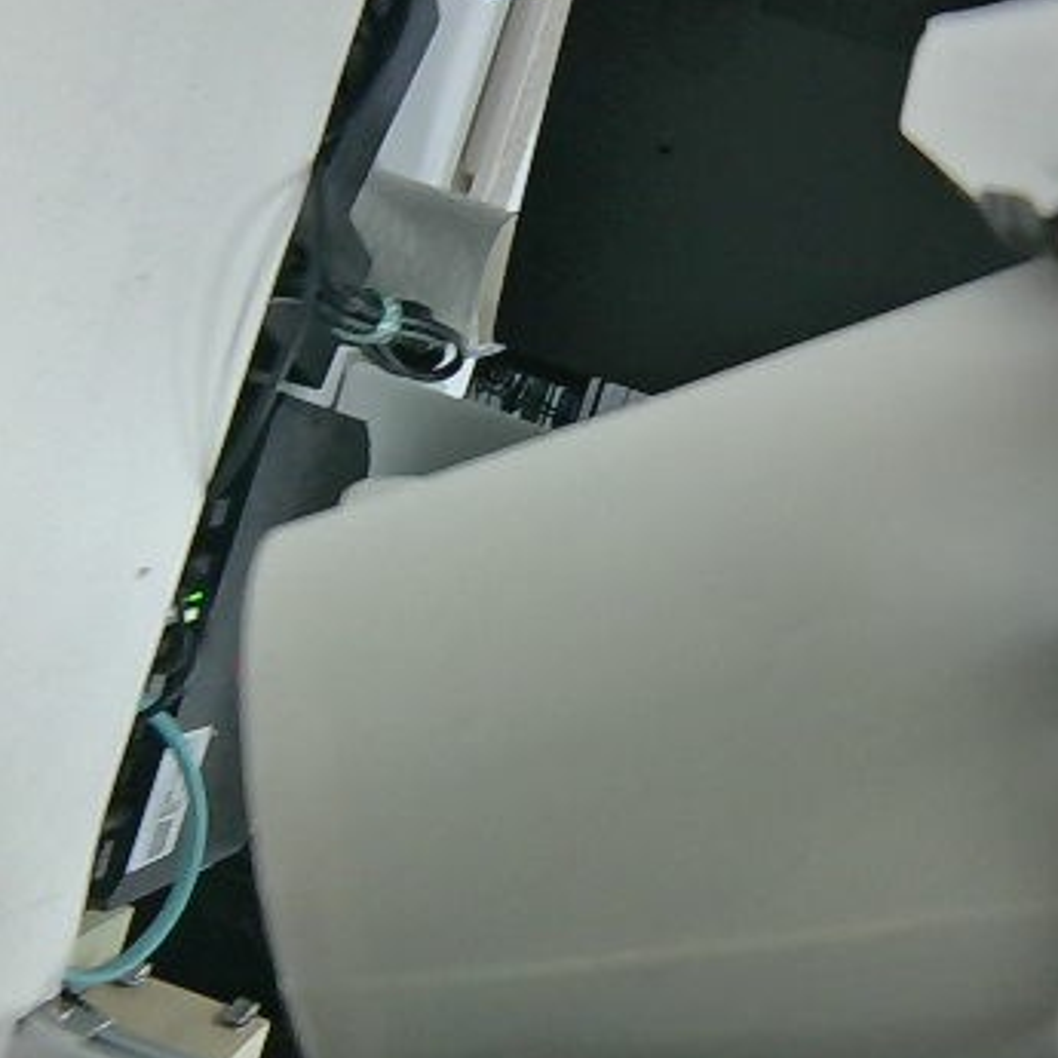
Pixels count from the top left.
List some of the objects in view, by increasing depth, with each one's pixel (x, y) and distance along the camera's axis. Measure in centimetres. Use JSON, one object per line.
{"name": "black cable", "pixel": [394, 335], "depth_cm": 70.0}
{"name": "teal cable", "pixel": [194, 844], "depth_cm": 70.6}

